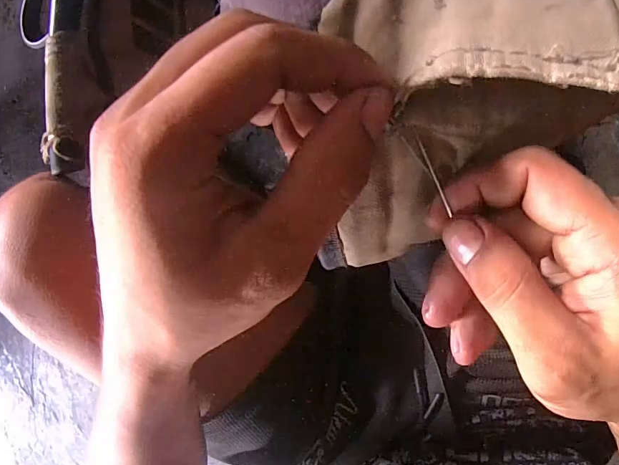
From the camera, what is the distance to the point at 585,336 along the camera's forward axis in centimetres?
11.7

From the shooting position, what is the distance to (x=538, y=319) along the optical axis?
122 mm

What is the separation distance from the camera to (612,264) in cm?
11.2

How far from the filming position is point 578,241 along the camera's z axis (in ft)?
0.395

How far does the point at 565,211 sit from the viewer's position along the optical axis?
0.402ft

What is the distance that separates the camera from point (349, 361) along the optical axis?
34.0 centimetres

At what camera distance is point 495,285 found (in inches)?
5.16

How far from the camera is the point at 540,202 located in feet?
0.421
